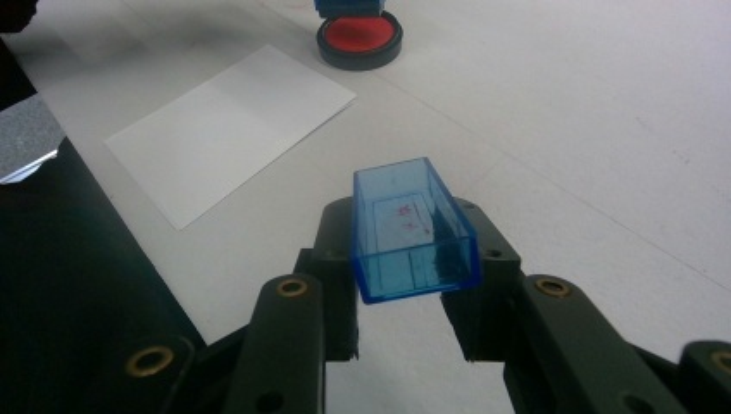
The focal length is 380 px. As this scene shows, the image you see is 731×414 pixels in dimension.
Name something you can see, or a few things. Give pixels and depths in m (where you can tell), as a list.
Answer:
- clear blue cap [411,230]
- paper [230,130]: 0.262 m

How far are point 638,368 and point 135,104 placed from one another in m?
0.328

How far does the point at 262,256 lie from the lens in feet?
0.678

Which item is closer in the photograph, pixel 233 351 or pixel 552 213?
pixel 233 351

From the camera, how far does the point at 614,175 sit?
0.225 m

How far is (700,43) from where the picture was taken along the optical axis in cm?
29.0

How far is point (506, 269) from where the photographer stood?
7.4cm

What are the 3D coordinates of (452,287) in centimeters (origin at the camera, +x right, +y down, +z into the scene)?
(1.7, 1.6, 7.4)

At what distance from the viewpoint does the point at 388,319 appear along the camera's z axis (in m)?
0.184

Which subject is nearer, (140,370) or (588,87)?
(140,370)

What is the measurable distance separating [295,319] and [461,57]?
0.283 meters

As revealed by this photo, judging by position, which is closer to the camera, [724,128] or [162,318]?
[162,318]

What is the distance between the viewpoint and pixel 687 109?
9.94 inches

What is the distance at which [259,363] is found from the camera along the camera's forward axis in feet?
0.174

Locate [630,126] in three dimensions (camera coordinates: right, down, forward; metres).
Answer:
(0.176, -0.053, 0.247)

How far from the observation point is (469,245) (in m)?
0.073

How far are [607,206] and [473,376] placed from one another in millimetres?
127

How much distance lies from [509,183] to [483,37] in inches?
5.98
